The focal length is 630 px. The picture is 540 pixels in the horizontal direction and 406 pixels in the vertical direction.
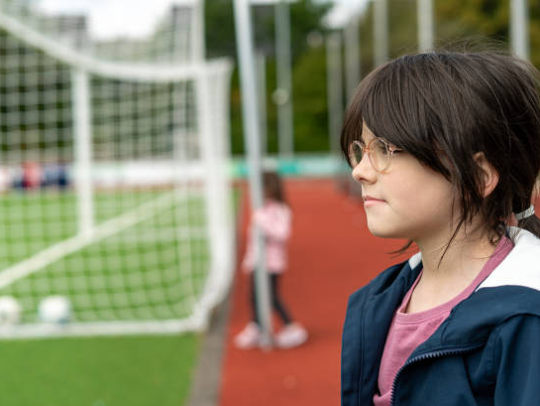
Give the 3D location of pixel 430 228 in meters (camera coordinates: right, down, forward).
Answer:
(0.29, 0.05, 1.12)

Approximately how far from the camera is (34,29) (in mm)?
5941

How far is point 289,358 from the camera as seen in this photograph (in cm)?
463

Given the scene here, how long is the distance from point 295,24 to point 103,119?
30.1 metres

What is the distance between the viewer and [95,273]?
26.9 ft

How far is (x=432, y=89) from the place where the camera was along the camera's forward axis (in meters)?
1.05

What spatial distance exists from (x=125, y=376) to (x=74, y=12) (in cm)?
407

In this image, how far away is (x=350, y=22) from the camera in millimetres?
17232

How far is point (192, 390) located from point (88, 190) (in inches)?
292

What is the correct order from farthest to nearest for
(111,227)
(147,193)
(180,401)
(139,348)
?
(147,193) > (111,227) > (139,348) > (180,401)

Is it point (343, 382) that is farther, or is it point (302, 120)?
point (302, 120)

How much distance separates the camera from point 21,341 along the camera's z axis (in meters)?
5.06

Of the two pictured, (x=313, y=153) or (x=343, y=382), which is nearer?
(x=343, y=382)

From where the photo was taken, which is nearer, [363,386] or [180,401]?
[363,386]

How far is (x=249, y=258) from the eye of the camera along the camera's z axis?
4959 mm

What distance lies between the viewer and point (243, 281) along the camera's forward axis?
25.3ft

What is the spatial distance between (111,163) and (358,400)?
40.6 ft

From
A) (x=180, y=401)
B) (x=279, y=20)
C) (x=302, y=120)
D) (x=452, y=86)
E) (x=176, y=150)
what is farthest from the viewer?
(x=302, y=120)

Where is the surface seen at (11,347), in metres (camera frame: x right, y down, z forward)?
(-2.01, 1.12, 4.91)

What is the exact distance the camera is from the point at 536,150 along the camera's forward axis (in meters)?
1.11

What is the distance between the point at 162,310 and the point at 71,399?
226cm

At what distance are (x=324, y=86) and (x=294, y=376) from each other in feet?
94.7

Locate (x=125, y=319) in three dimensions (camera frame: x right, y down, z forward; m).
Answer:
(-1.33, 1.06, 5.78)
